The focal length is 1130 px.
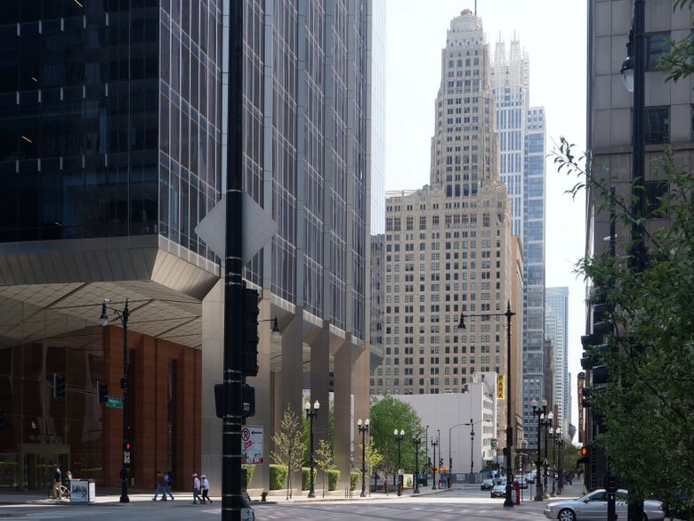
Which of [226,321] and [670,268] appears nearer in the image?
[670,268]

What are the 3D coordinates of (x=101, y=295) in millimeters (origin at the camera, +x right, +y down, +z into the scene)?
(-14618, 2069, 66956)

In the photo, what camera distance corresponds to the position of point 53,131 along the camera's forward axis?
194ft

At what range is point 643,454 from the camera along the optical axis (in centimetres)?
1977

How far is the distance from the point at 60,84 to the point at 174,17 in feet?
23.2

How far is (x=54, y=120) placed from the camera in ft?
194

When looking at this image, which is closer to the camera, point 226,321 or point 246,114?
point 226,321

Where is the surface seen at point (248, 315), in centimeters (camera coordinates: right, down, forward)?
(-133, 74, 1518)

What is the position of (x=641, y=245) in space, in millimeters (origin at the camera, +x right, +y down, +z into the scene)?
(4799, -247, 18433)

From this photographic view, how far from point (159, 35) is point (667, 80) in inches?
2001

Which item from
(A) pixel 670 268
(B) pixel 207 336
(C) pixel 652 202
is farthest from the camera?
(B) pixel 207 336

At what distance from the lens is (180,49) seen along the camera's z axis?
61.1 meters

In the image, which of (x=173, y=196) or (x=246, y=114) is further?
(x=246, y=114)

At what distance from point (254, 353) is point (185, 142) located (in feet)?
155

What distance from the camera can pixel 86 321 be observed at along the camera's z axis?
76.5 meters

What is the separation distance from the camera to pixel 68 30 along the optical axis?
59.4m

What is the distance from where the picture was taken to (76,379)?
7834 cm

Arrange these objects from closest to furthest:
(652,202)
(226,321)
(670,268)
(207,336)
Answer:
(670,268), (226,321), (652,202), (207,336)

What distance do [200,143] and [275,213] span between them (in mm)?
12781

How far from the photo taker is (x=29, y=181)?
193ft

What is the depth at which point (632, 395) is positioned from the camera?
19231 millimetres

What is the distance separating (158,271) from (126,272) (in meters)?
1.66

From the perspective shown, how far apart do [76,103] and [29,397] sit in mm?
22414
